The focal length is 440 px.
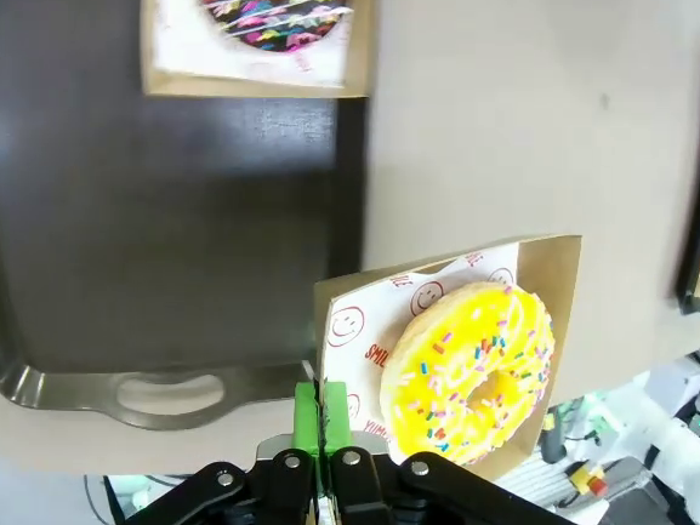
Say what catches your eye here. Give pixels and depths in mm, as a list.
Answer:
- yellow donut [472, 370]: 175 mm
- white paper liner [370, 337]: 166 mm

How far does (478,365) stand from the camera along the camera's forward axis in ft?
0.573

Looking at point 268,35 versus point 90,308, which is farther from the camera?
point 90,308

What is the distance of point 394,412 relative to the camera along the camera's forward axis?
172 millimetres

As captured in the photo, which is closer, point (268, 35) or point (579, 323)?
point (268, 35)

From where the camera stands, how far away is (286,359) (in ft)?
1.127

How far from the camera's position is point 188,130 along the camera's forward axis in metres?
0.261

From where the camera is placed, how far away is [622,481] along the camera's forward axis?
269.2 centimetres

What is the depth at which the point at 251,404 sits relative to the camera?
1.061ft

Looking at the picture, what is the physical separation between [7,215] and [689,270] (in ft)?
2.428

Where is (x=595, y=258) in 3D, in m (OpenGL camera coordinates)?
(0.268, 0.005, -0.431)

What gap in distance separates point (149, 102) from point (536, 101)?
30.7 cm

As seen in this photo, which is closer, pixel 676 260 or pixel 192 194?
pixel 192 194

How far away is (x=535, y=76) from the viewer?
0.335m

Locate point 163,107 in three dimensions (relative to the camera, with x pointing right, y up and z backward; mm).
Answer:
(-118, 99, -251)

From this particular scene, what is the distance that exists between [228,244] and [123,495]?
46.9 cm

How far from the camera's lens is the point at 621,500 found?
2.865 m

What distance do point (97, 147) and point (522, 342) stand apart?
269 mm
